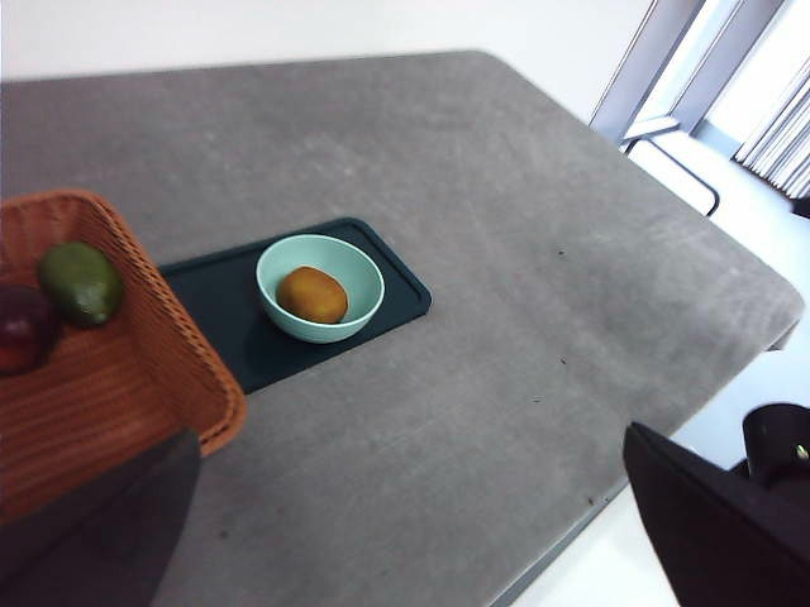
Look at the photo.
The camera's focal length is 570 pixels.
Compared with the wicker basket at (76,405), which side is the brownish-orange fruit on in the image, left or right?
Right

Which vertical direction in the frame gets the brownish-orange fruit over to the wicker basket at (76,405)?
Down

Would 20 centimetres of travel straight ahead put the fingertips further forward than the wicker basket at (76,405)? True or false?
False

